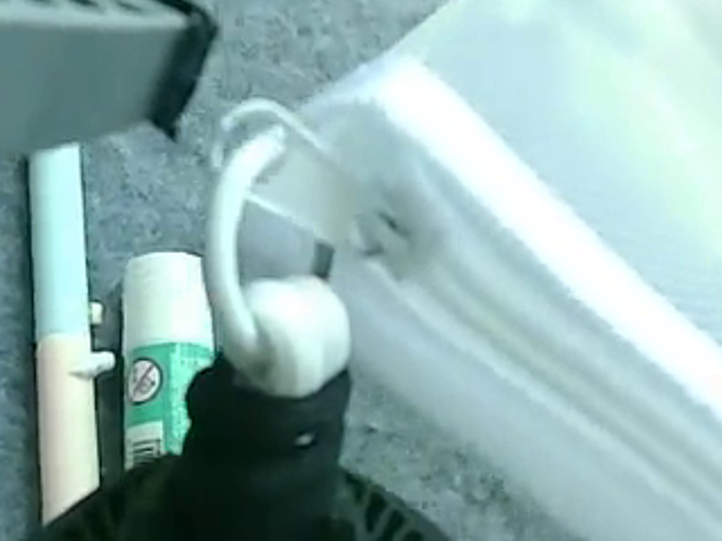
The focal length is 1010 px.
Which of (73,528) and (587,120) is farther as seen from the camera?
(587,120)

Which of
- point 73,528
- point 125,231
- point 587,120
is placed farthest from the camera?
point 587,120

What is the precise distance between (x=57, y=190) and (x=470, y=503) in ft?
0.391

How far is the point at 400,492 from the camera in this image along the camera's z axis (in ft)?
0.748

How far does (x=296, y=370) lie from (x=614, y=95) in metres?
0.196

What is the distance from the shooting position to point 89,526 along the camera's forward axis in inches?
4.24

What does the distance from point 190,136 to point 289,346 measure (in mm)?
159

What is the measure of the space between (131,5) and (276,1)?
0.199 m

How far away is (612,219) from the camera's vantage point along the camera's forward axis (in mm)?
262

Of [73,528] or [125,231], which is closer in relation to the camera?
[73,528]

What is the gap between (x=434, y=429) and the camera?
23.5cm

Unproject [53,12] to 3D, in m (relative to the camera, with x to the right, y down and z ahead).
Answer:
(-0.023, -0.020, 0.076)

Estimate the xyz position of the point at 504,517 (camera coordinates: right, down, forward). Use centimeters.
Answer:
(3.2, 5.6, 23.0)

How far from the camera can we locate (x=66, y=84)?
3.14 inches

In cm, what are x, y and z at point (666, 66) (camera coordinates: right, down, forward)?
(8.3, -5.6, 28.5)

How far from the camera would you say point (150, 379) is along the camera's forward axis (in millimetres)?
210

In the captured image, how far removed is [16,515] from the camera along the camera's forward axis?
0.691 ft

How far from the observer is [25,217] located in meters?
0.238

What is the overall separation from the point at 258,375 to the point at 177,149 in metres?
0.155

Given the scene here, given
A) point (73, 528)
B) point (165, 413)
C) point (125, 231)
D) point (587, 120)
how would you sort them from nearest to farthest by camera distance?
point (73, 528) → point (165, 413) → point (125, 231) → point (587, 120)

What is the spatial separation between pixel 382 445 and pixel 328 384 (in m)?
0.124

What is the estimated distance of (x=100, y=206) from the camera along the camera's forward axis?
0.242m

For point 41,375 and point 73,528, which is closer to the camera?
point 73,528
